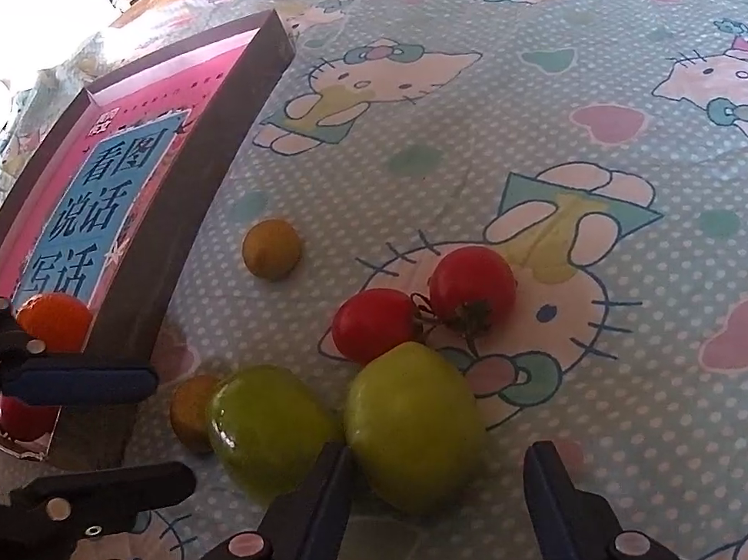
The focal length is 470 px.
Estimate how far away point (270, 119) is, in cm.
24.0
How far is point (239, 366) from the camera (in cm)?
17.3
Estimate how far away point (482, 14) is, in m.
0.26
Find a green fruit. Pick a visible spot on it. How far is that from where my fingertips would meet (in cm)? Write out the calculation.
Where the fingertips would meet: at (445, 463), depth ≈ 12.9 cm
Green fruit: at (413, 423), depth ≈ 11.9 cm
Forward = object depth - fingertip depth = 11.9 - 12.9 = -1.0 cm
Right of the fingertips ≈ -0.8 cm
Down from the fingertips ≈ -1.3 cm
Distance = √(forward² + right² + down²) = √((-1.0)² + (-0.8)² + (-1.3)²) = 1.8 cm
